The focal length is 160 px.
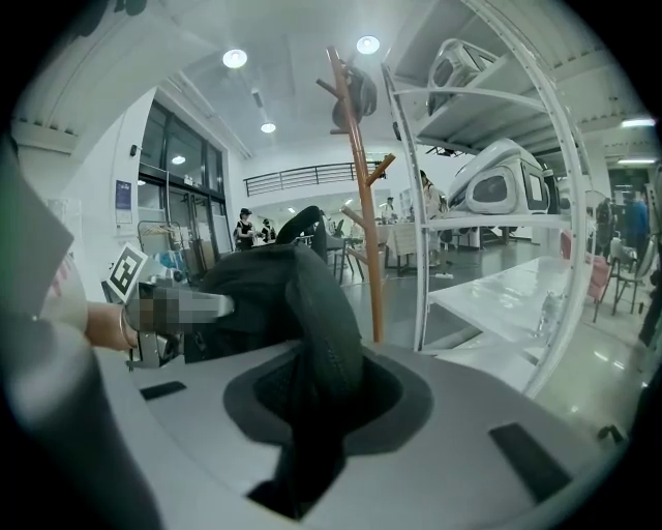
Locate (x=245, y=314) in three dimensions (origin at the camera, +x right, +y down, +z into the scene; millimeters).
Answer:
(-84, 51, 141)

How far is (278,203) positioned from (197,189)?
9.251 feet

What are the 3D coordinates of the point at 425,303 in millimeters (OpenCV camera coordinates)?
(478, 204, 694)

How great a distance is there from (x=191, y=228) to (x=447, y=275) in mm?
5334

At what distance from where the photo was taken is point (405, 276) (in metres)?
2.06

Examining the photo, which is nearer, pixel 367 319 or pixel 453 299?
pixel 453 299

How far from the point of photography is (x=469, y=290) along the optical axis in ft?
2.11

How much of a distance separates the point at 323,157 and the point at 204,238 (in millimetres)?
4797

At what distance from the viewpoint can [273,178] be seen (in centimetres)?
528.9

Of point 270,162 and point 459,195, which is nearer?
point 459,195

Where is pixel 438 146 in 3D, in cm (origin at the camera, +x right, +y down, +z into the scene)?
(54.5, -58.6, 58.2)

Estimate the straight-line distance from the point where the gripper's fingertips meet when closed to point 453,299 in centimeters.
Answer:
76.8

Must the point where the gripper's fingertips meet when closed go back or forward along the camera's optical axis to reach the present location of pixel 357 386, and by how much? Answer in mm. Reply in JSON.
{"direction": "back", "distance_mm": 28}

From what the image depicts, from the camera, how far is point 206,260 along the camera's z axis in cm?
359.4

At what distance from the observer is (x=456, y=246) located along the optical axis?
3.07 meters

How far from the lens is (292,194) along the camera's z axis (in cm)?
547.5

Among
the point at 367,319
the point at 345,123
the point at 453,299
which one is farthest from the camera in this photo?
the point at 367,319

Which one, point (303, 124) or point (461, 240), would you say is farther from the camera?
point (303, 124)

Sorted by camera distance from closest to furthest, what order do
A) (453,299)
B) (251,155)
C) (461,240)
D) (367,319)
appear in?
(453,299) → (367,319) → (461,240) → (251,155)

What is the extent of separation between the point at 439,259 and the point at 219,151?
7.22m

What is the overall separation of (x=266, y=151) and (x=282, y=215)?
2.66 metres

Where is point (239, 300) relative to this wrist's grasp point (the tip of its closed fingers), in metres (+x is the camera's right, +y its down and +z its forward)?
(-0.085, -0.015, 0.037)

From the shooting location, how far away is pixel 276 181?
532.3 centimetres

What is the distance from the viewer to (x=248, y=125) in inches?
143.77

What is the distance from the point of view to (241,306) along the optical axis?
143 millimetres

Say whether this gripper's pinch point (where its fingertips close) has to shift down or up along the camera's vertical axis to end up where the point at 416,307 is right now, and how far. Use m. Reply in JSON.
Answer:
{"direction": "down", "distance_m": 0.350}

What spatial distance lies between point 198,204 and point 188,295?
16.576 ft
